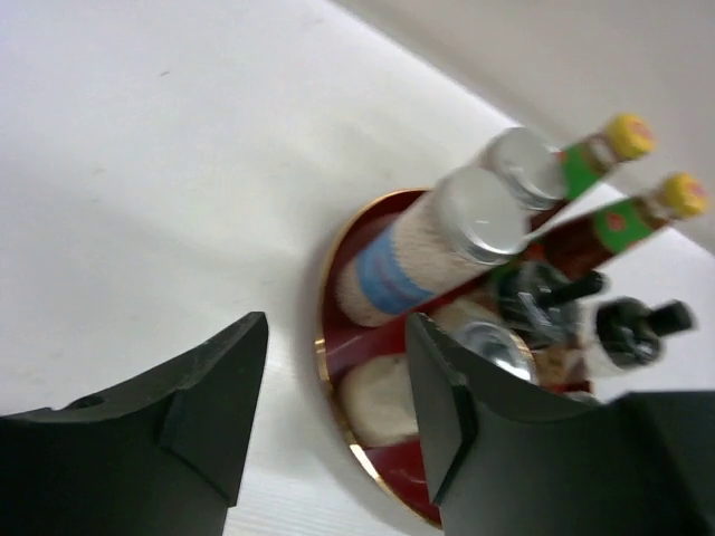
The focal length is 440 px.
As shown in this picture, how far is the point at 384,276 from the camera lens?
29.1cm

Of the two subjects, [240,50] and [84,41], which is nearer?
[84,41]

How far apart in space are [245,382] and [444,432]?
0.057 m

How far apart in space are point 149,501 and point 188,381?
0.95 inches

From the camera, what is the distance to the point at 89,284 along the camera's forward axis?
0.898 ft

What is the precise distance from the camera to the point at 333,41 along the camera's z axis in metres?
0.471

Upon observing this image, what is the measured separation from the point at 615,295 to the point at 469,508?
1.875 feet

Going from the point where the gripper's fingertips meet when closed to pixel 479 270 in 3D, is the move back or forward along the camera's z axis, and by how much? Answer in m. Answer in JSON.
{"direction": "forward", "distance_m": 0.109}

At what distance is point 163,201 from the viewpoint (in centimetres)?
31.6

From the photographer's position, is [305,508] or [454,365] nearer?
[454,365]

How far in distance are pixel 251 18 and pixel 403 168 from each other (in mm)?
210

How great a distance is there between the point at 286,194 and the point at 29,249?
0.185 meters

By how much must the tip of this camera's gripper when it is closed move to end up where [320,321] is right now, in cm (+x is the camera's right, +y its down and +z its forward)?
(-1.6, 1.7, 16.0)

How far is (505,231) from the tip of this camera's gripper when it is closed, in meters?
0.136

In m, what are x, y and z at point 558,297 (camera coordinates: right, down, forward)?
(0.143, 0.016, 0.297)

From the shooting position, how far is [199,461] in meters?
0.087

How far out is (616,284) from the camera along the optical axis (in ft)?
1.845

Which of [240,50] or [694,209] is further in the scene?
[240,50]

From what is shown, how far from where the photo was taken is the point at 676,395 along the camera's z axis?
0.033 m

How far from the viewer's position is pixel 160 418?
70 millimetres

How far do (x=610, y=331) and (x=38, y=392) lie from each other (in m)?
0.399

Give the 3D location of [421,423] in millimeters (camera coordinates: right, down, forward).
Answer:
(20, 42, 123)

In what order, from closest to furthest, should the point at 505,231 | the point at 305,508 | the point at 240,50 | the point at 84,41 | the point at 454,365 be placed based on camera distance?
the point at 454,365
the point at 505,231
the point at 305,508
the point at 84,41
the point at 240,50

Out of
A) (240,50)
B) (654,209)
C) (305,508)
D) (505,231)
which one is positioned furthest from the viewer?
(240,50)

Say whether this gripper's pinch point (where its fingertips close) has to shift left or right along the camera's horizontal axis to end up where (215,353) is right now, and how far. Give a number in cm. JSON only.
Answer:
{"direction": "left", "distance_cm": 2.7}

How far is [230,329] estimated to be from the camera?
0.126m

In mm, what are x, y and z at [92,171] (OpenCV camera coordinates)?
(-179, -71, 300)
